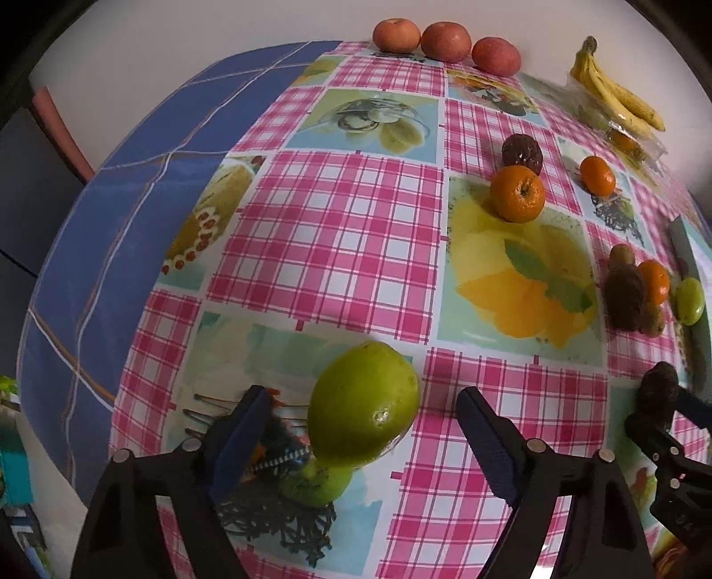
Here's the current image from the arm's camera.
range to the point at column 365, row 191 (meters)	0.16
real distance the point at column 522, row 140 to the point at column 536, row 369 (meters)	0.16
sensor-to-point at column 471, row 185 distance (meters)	0.16
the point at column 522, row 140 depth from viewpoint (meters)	0.14
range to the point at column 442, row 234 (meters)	0.15
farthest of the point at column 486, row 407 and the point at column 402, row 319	point at column 402, row 319
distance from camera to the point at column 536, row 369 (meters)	0.12
